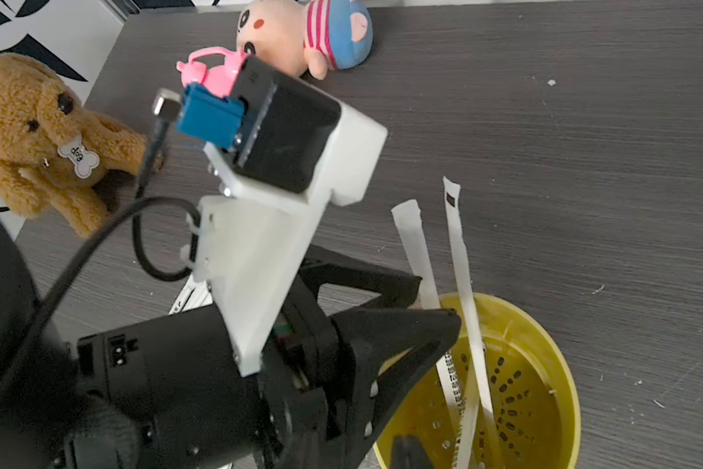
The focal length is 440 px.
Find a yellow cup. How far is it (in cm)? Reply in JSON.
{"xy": [530, 377], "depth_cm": 27.2}
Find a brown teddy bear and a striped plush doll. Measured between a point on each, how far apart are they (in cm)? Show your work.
Brown teddy bear: pixel (46, 146), depth ≈ 49.0 cm
Striped plush doll: pixel (316, 36), depth ≈ 51.0 cm
Gap across the image ≈ 32.1 cm
Depth gap = 51.0 - 49.0 = 2.0 cm
Distance = √(gap across the image² + depth gap²) = √(32.1² + 2.0²) = 32.2 cm
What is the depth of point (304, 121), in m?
0.132
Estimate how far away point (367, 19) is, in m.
0.513
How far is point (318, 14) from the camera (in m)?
0.510
